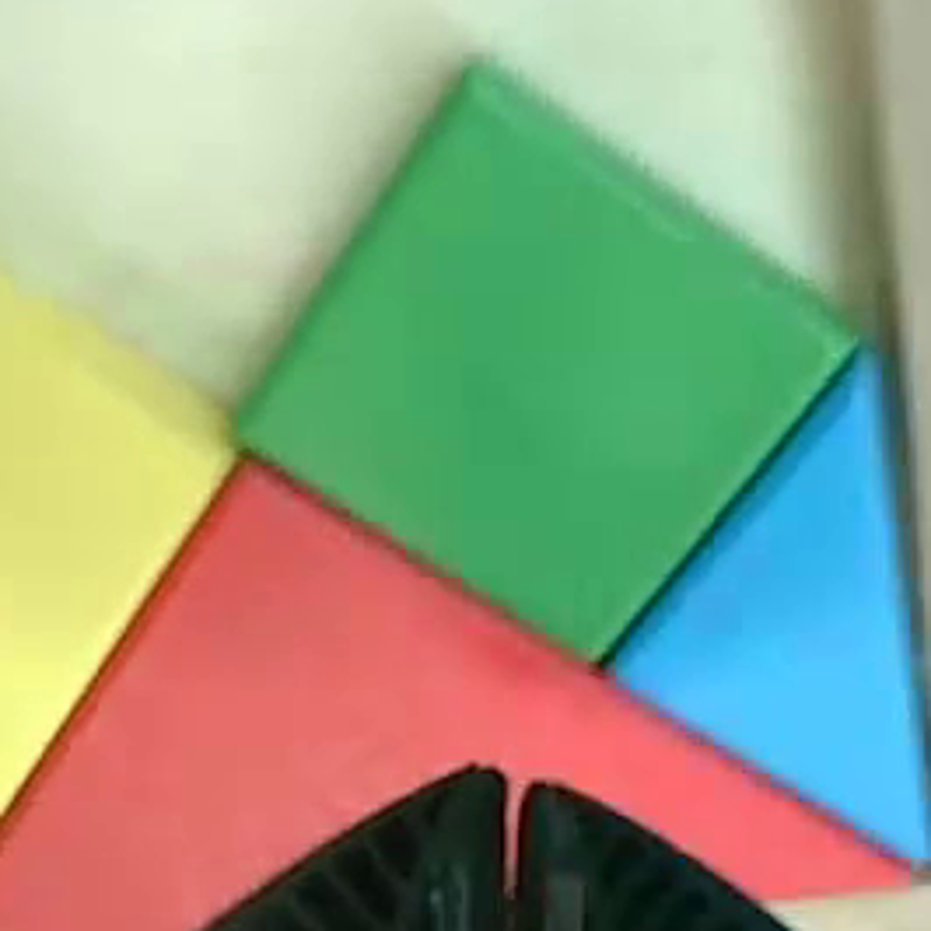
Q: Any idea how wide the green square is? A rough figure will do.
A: Around 35 millimetres.
